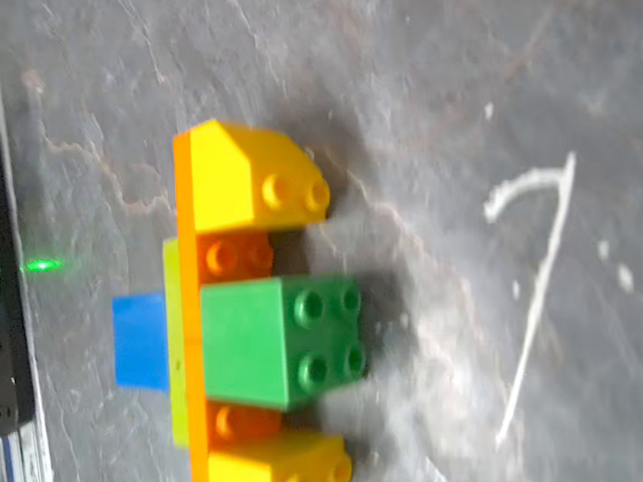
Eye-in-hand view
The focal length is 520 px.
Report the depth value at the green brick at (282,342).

5.4 inches

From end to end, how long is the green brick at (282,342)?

1.8 inches

